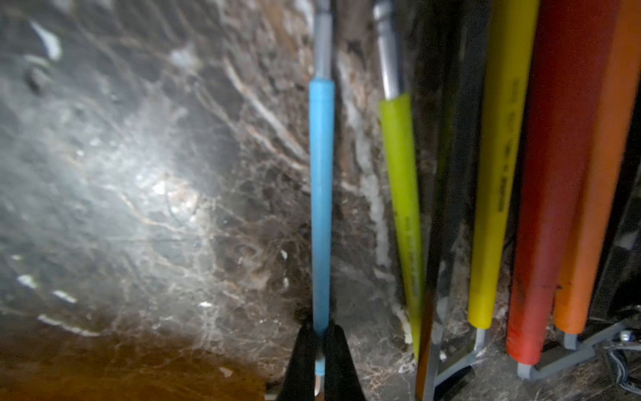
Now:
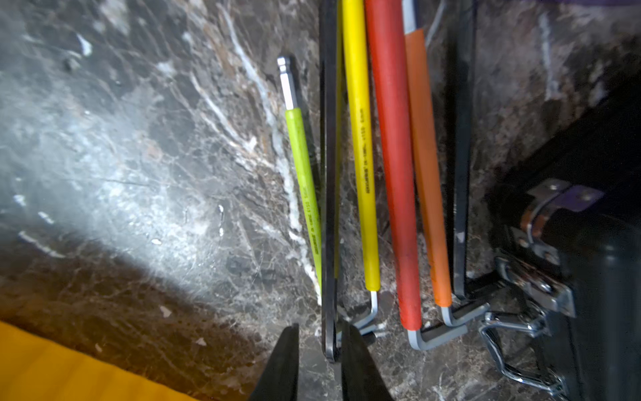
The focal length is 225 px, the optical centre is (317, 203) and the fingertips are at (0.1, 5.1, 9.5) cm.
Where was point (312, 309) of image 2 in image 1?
[398, 348]
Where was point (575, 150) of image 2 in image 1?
out of view
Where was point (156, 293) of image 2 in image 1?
[213, 356]
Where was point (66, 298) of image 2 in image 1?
[113, 373]
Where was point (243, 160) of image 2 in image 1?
[313, 187]
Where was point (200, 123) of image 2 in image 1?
[248, 143]
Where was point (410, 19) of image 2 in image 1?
out of view
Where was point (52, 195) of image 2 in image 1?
[65, 270]
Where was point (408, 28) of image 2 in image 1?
out of view
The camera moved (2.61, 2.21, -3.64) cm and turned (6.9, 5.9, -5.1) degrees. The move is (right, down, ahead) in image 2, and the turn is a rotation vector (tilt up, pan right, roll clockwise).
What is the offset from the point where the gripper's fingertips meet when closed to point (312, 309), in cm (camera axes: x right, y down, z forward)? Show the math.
In image 1: (398, 348)
Lens distortion: small
Without the rotation = (398, 348) rotated by (-6.9, -5.9, 5.1) degrees = (364, 391)
Parallax in y = 391 - 309 = 82 px
Pixels from centre = 391 - 203 = 188 px
Depth = (focal length * move down - pixels from centre * move ahead) / parallax = (225 * 2.21 - 188 * (-3.64)) / 82 = (497.25 - (-684.32)) / 82 = 1181.57 / 82 = 14.4 cm
Right of the camera ~ -0.3 cm
Down from the camera ~ 6.3 cm
Offset = (right, down, depth) - fingertips = (-0.3, 6.3, 14.4) - (0.1, 5.1, 9.5) = (-0.4, 1.2, 4.9) cm
Between the fingers? no
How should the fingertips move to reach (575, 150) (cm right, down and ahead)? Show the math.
In image 1: out of view, so can't triangulate
Depth ~ 12.0 cm
Right of the camera = (x - centre x) * depth / focal length = (575 - 317) * 12.0 / 225 = 13.8 cm
Down from the camera = (y - centre y) * depth / focal length = (150 - 203) * 12.0 / 225 = -2.8 cm
Offset = (right, down, depth) - fingertips = (13.8, -2.8, 12.0) - (0.1, 5.1, 9.5) = (13.7, -7.9, 2.5) cm
Between the fingers? no
